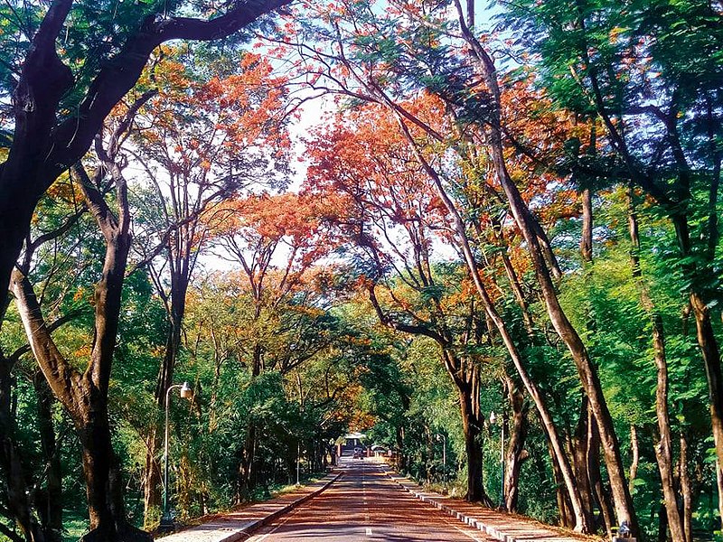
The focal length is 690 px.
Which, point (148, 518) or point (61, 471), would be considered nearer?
point (148, 518)

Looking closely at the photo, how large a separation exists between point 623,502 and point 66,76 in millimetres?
10769

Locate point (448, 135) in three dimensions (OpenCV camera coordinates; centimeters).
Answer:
(194, -300, 1535)

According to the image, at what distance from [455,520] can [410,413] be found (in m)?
21.9

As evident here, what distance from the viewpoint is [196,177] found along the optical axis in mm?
19203

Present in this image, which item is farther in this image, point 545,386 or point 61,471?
point 61,471

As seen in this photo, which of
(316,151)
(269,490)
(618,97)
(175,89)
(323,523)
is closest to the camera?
(618,97)

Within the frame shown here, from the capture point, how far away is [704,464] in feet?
76.4

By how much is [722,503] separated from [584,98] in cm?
673

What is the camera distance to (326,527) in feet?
54.9

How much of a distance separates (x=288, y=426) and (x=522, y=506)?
43.1 ft

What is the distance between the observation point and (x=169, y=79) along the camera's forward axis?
14102 millimetres

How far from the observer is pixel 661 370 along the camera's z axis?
1173 centimetres

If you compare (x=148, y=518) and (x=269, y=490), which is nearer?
(x=148, y=518)

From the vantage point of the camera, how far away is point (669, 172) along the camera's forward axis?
994 cm

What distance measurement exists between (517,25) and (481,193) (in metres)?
7.61

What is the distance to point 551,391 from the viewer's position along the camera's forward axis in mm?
18297

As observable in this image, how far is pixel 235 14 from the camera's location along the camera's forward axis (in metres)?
7.50

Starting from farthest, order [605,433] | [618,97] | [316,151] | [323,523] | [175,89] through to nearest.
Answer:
[316,151] > [323,523] > [175,89] > [605,433] > [618,97]

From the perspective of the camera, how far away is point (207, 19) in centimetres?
838

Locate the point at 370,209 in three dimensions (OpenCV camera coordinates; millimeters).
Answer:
(308, -2012, 22469)

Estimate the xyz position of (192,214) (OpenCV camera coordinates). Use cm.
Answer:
(-445, -149, 1823)

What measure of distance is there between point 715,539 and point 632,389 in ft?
25.5
